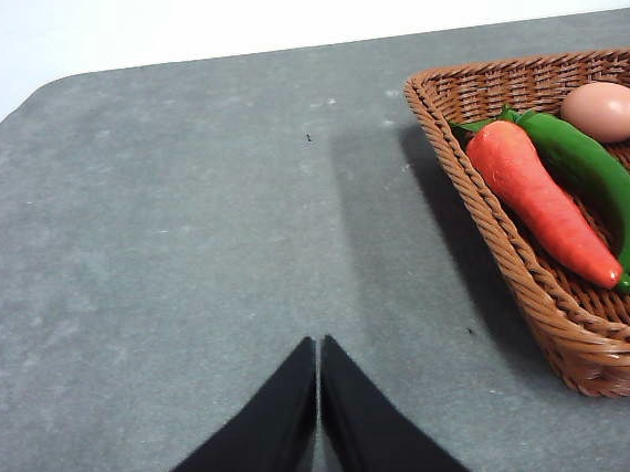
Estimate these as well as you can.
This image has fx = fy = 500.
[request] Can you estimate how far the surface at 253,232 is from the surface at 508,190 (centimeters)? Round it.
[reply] That's roughly 17 centimeters.
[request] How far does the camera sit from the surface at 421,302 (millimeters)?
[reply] Roughly 289 millimeters.
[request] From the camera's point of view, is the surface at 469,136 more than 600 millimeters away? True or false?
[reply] false
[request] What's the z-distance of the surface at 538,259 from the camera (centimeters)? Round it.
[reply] 28 centimeters, roughly.
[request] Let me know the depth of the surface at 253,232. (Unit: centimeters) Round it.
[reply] 36 centimeters from the camera.
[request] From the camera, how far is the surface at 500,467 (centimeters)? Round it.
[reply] Roughly 21 centimeters from the viewpoint.
